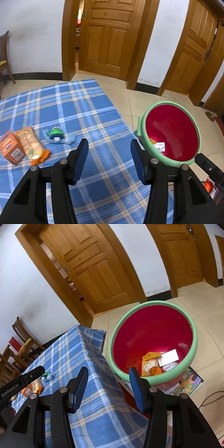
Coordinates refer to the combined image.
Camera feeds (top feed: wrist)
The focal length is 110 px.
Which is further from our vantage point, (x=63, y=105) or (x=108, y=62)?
(x=108, y=62)

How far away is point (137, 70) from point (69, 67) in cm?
86.8

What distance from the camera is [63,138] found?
0.19m

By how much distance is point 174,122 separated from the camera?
40.8cm

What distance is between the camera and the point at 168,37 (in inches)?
33.50

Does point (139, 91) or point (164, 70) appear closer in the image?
point (164, 70)

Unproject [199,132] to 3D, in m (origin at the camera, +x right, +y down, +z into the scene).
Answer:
(0.327, 0.075, 0.290)

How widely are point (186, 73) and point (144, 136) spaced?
179.1 cm

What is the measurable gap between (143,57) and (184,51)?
0.79 meters

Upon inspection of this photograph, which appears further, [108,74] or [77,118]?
[108,74]

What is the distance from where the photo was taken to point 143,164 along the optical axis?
0.07m

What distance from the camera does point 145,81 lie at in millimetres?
1319

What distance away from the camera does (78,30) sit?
1178 millimetres

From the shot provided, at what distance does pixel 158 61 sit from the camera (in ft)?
3.60

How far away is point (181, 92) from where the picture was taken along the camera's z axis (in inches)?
66.25

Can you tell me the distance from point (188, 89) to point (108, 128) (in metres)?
2.10

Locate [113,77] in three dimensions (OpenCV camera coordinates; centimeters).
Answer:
(2.8, -52.6, 154.9)
